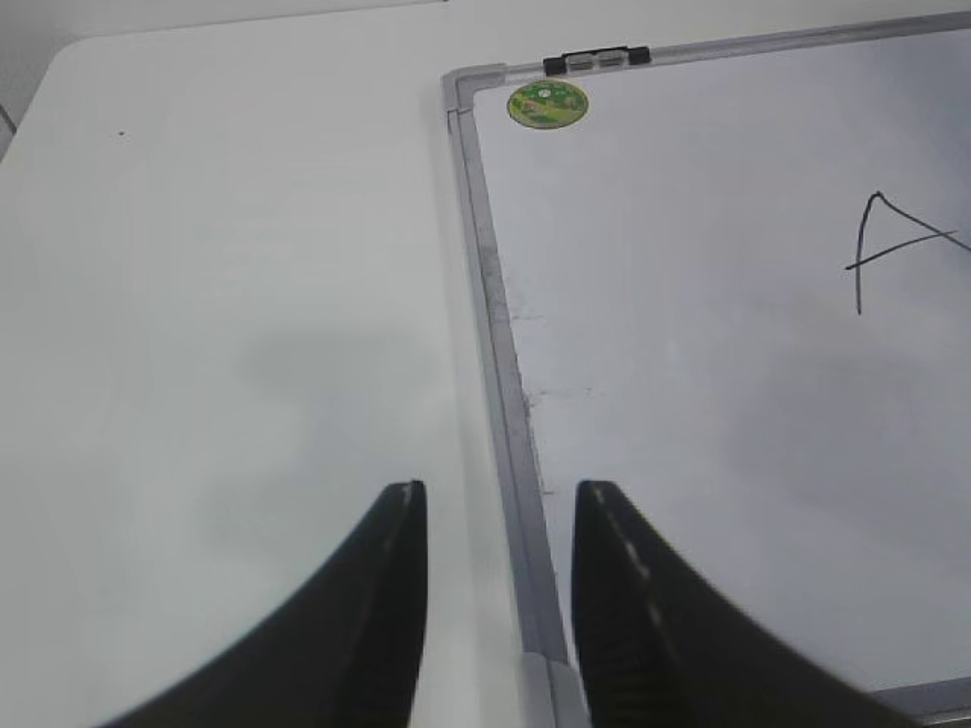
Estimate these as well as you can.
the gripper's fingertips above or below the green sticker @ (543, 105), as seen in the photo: Below
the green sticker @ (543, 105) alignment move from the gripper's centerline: Right 3.4 centimetres, then up 4.1 centimetres
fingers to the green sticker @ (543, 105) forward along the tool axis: 43.7 centimetres
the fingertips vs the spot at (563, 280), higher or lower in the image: Lower
